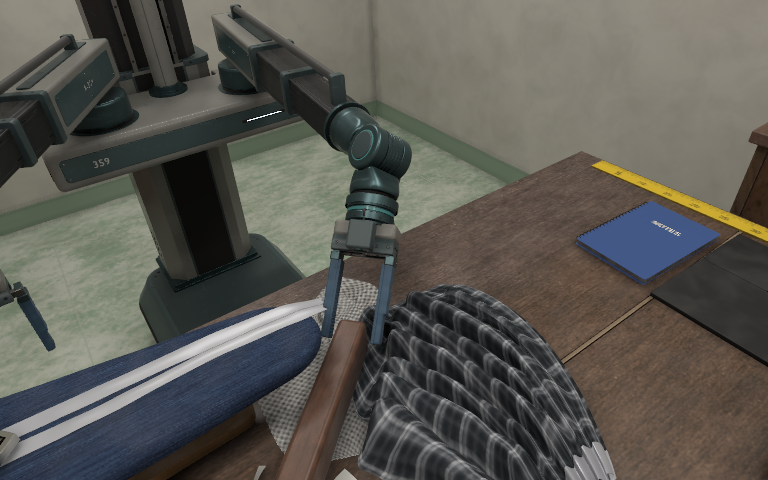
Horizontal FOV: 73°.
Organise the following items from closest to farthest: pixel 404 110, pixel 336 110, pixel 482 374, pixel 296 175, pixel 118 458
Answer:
pixel 118 458
pixel 482 374
pixel 336 110
pixel 296 175
pixel 404 110

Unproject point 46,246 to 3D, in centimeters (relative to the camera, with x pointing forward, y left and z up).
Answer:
(223.9, 146.0, -2.8)

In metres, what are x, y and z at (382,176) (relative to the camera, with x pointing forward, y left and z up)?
(0.664, 0.002, 0.082)

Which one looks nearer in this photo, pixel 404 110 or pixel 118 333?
pixel 118 333

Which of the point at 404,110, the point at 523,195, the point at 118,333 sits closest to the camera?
the point at 523,195

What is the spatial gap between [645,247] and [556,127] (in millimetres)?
1472

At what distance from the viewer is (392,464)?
1.718 feet

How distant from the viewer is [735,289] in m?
0.72

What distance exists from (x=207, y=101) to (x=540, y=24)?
1424 millimetres

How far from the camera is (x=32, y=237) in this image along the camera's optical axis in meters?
2.30

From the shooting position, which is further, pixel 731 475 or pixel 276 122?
pixel 276 122

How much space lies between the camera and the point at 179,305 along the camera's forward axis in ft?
4.98

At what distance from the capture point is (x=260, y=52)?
97.6cm

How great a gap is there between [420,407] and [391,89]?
8.786ft

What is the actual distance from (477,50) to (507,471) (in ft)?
7.11

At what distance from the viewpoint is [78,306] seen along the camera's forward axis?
191.9 centimetres

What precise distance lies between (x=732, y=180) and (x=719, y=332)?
125.5 centimetres

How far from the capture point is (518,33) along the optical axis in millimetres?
2130

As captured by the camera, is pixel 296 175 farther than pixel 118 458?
Yes

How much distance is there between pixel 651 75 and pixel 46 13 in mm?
2286

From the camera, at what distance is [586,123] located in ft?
6.64

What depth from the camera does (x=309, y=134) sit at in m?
3.02

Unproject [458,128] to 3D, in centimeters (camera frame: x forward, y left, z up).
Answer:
(266.4, -38.4, 57.4)
